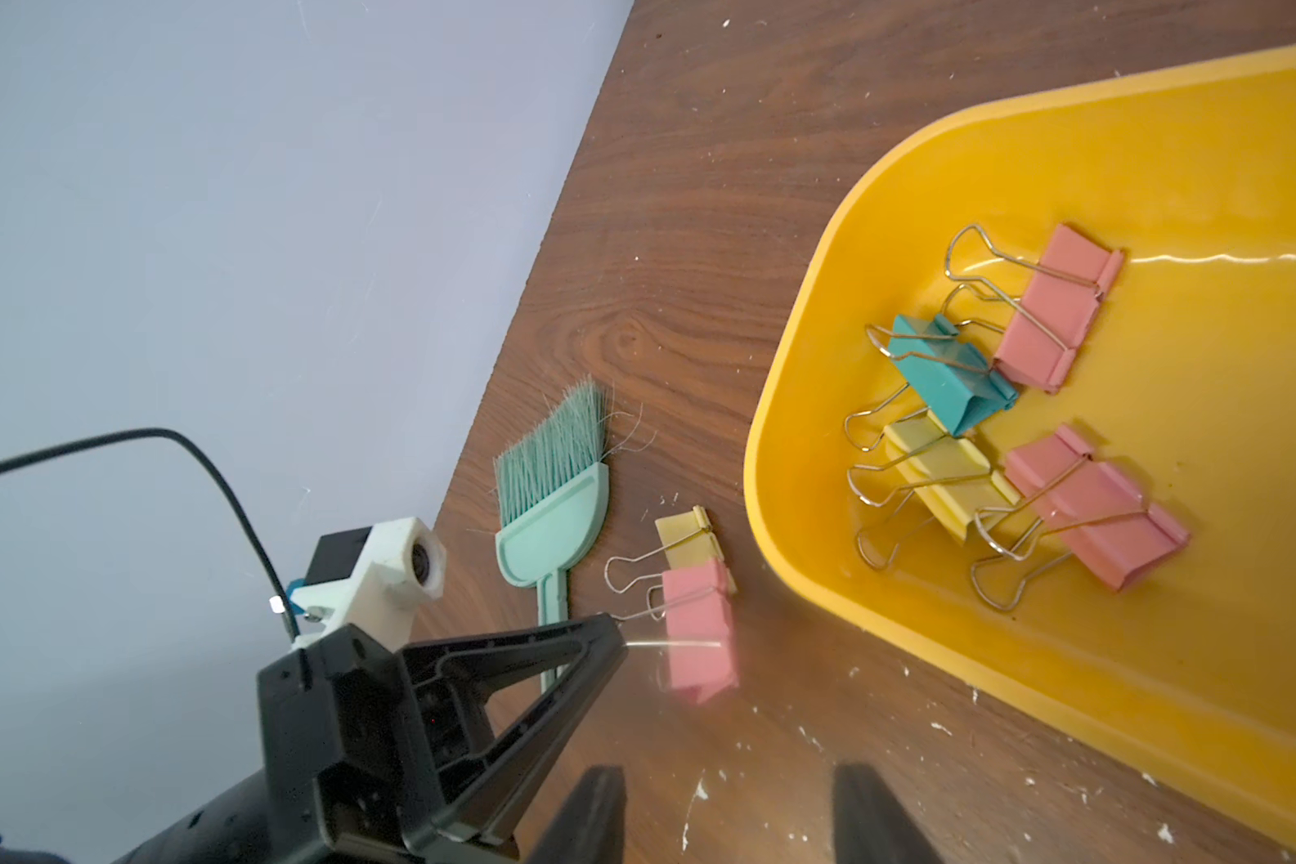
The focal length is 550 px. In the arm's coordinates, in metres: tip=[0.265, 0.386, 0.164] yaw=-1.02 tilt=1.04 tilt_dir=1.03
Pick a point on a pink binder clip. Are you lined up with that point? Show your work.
Pink binder clip: pixel (699, 629)
Spot straight below the gripper: (952, 772)
Offset right in the image ≈ -0.101 m
Offset up in the image ≈ 0.055 m
Image right, in the arm's axes = (cos(yaw), sin(yaw)) = (cos(-1.02), sin(-1.02)) = (0.523, -0.852)
Image up, in the arm's axes = (-sin(yaw), cos(yaw)) = (0.852, 0.523)
Move = offset right * image right + offset up * image up = -0.101 * (0.523, -0.852) + 0.055 * (0.852, 0.523) = (-0.006, 0.115) m
New position = tip + move = (0.265, 0.386) + (-0.006, 0.115) = (0.259, 0.501) m
Distance to move = sqrt((-0.006)^2 + 0.115^2) = 0.115 m
Lined up (within 0.02 m)? 0.115 >= 0.02, so no
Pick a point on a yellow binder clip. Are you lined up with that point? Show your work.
Yellow binder clip: pixel (686, 530)
Spot straight below the gripper: (952, 772)
Offset right in the image ≈ -0.117 m
Offset up in the image ≈ 0.107 m
Image right, in the arm's axes = (cos(yaw), sin(yaw)) = (cos(-1.02), sin(-1.02)) = (0.523, -0.852)
Image up, in the arm's axes = (-sin(yaw), cos(yaw)) = (0.852, 0.523)
Move = offset right * image right + offset up * image up = -0.117 * (0.523, -0.852) + 0.107 * (0.852, 0.523) = (0.030, 0.156) m
New position = tip + move = (0.265, 0.386) + (0.030, 0.156) = (0.295, 0.542) m
Distance to move = sqrt(0.030^2 + 0.156^2) = 0.159 m
Lined up (within 0.02 m)? 0.159 >= 0.02, so no
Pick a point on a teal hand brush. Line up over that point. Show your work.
Teal hand brush: pixel (553, 502)
Spot straight below the gripper: (952, 772)
Offset right in the image ≈ -0.246 m
Offset up in the image ≈ 0.156 m
Image right, in the arm's axes = (cos(yaw), sin(yaw)) = (cos(-1.02), sin(-1.02)) = (0.523, -0.852)
Image up, in the arm's axes = (-sin(yaw), cos(yaw)) = (0.852, 0.523)
Move = offset right * image right + offset up * image up = -0.246 * (0.523, -0.852) + 0.156 * (0.852, 0.523) = (0.004, 0.291) m
New position = tip + move = (0.265, 0.386) + (0.004, 0.291) = (0.269, 0.677) m
Distance to move = sqrt(0.004^2 + 0.291^2) = 0.291 m
Already lined up (within 0.02 m)? 0.291 >= 0.02, so no
